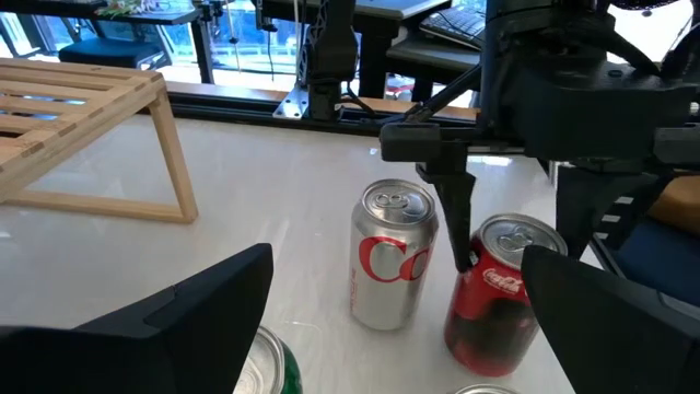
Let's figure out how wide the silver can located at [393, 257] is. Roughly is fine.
roughly 6 centimeters

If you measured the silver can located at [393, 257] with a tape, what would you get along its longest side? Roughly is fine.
It's about 13 centimeters long.

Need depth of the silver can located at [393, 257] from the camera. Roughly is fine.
Close to 25 centimeters.

